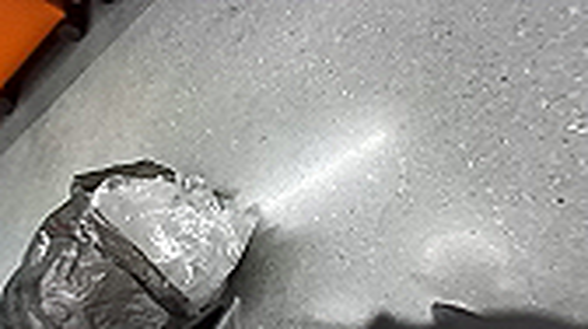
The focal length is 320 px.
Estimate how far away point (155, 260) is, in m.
0.35
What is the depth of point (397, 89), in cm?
45.7
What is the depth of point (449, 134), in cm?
40.6
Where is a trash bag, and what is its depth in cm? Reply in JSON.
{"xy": [134, 250], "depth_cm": 34.4}
